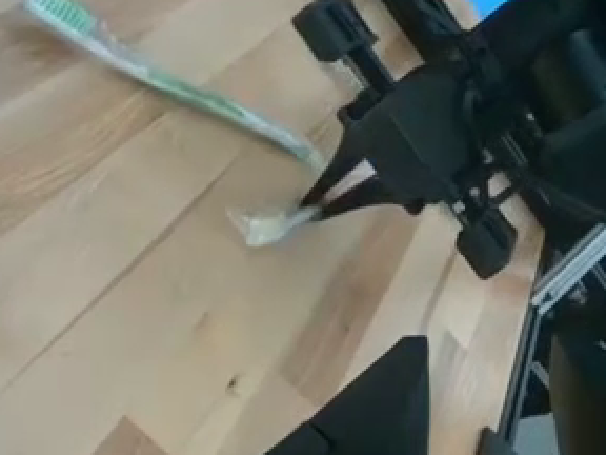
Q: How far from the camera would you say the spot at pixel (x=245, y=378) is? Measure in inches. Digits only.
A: 14.2
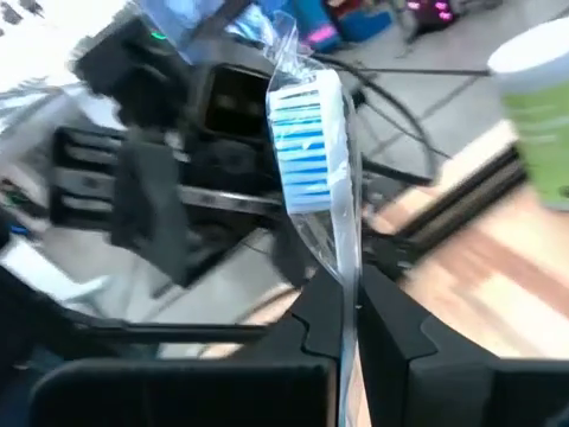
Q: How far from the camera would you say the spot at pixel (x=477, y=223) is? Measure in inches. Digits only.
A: 22.0
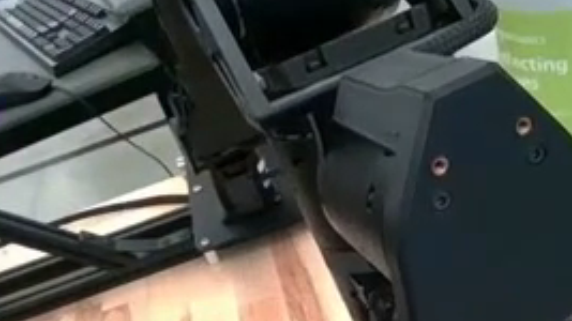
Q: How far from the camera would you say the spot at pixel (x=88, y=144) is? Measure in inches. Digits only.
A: 118.2
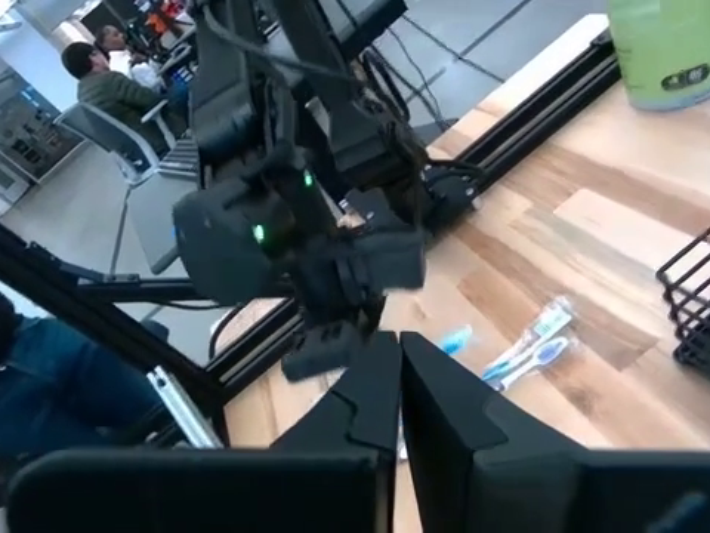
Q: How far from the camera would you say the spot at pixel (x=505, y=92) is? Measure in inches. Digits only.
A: 28.4
